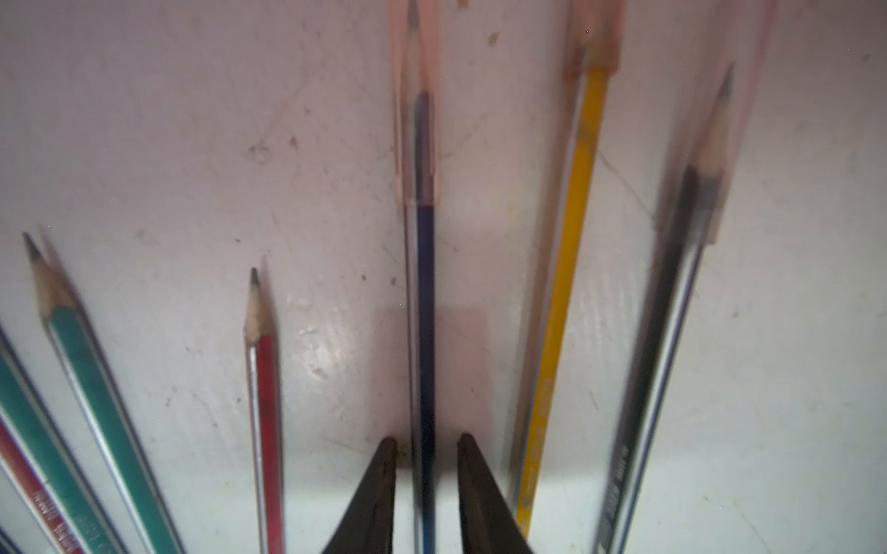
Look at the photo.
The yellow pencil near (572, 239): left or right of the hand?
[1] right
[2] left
1
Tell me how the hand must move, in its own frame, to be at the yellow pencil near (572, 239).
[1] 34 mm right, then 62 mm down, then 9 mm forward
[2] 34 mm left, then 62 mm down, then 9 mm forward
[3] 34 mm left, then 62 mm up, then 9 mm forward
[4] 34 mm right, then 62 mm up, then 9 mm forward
4
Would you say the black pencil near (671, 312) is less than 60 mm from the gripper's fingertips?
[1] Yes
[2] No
2
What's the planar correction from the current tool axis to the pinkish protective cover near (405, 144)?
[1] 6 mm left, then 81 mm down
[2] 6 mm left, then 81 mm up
2
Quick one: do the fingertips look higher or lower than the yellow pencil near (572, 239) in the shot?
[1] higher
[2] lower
2
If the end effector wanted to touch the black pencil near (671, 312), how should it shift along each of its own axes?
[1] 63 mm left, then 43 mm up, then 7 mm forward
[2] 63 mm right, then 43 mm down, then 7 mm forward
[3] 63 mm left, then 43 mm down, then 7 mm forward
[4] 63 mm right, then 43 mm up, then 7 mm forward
4
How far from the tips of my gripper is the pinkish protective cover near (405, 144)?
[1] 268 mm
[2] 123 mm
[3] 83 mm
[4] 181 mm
3
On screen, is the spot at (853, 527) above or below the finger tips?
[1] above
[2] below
2
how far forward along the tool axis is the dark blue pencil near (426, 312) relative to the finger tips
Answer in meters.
0.006 m
